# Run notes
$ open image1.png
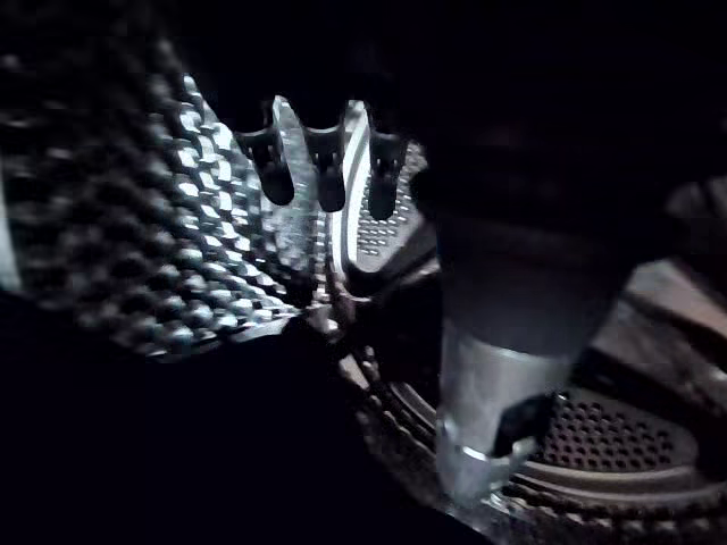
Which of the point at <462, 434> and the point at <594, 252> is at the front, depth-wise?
the point at <594, 252>
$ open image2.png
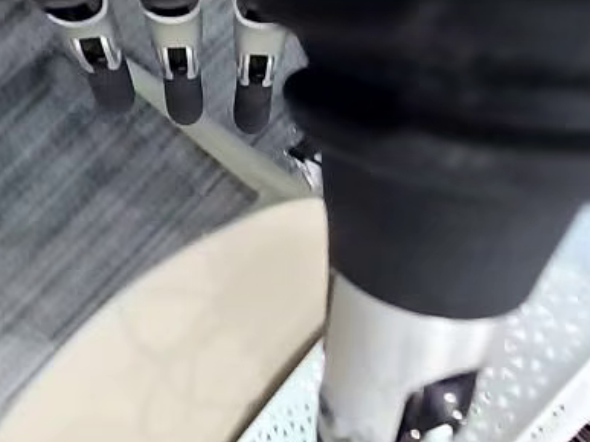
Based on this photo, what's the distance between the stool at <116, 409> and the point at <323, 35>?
approx. 244 mm
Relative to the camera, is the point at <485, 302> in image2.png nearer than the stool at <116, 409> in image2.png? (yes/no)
yes
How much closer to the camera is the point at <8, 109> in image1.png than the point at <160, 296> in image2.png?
142 mm
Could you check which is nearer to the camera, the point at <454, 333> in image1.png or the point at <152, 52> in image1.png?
the point at <454, 333> in image1.png
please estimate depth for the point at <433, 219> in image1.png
approx. 53 mm
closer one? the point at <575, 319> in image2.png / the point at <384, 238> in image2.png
the point at <384, 238> in image2.png
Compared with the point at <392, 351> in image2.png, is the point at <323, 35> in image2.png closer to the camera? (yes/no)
yes
